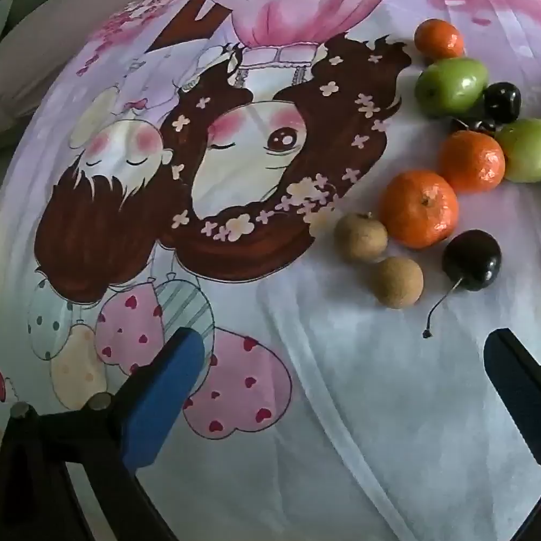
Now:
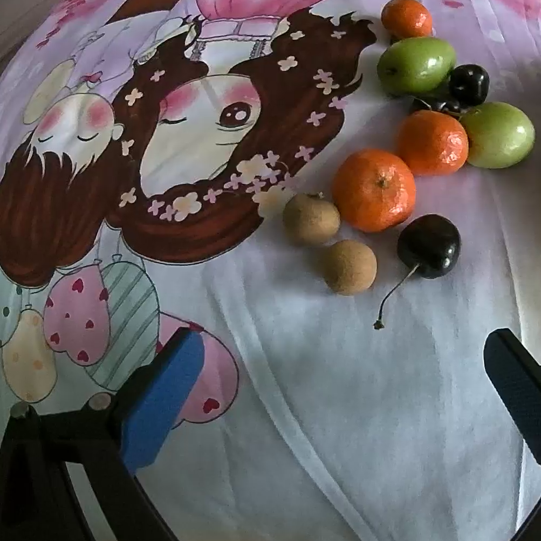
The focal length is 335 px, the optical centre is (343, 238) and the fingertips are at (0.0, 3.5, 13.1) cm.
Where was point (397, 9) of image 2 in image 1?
[429, 32]
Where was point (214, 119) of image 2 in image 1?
[262, 144]
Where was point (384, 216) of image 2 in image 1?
[429, 232]
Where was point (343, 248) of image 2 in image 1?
[392, 264]
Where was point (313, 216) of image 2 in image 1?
[363, 234]
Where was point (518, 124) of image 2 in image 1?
out of view
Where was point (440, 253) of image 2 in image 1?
[483, 266]
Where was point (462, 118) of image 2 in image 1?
[498, 136]
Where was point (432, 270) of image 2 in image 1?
[475, 282]
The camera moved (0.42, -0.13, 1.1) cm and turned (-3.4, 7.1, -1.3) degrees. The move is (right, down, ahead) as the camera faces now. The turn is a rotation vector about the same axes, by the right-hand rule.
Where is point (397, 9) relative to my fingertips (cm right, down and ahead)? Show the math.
In image 1: (429, 32)
Lens distortion: too large to triangulate
Depth ≈ 21.3 cm
Right of the camera ≈ 4.3 cm
Down from the camera ≈ -17.8 cm
Offset = (right, down, depth) - fingertips = (4.3, -17.8, 21.3) - (0.0, 3.5, 13.1) = (4.3, -21.3, 8.2) cm
Between the fingers? no
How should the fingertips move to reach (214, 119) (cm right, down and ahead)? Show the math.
In image 1: (262, 144)
Lens distortion: too large to triangulate
Depth ≈ 20.8 cm
Right of the camera ≈ -8.9 cm
Down from the camera ≈ -8.2 cm
Offset = (right, down, depth) - fingertips = (-8.9, -8.2, 20.8) - (0.0, 3.5, 13.1) = (-8.9, -11.7, 7.7) cm
Between the fingers? no
